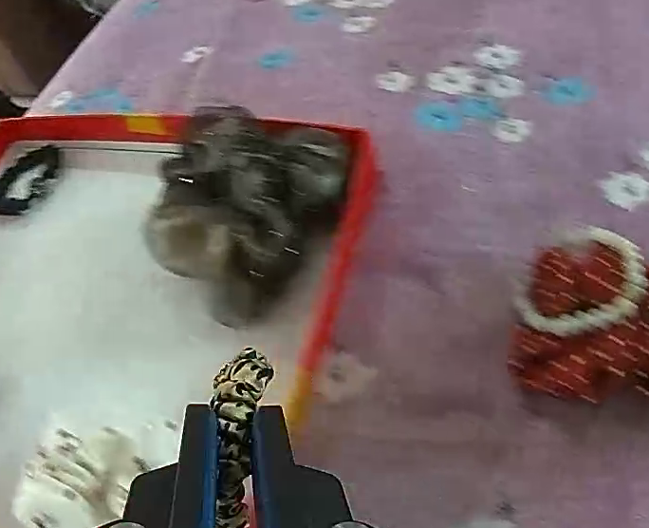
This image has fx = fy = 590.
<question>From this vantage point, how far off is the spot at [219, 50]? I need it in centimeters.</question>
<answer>about 39.1cm</answer>
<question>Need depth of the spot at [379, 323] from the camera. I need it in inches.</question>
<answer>about 10.0in</answer>
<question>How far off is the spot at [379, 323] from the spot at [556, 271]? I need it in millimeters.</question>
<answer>about 80mm</answer>
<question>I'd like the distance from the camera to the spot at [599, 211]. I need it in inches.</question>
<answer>about 10.1in</answer>
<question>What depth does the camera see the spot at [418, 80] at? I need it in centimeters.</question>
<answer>about 32.9cm</answer>
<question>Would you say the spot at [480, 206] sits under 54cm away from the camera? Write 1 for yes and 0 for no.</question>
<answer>1</answer>
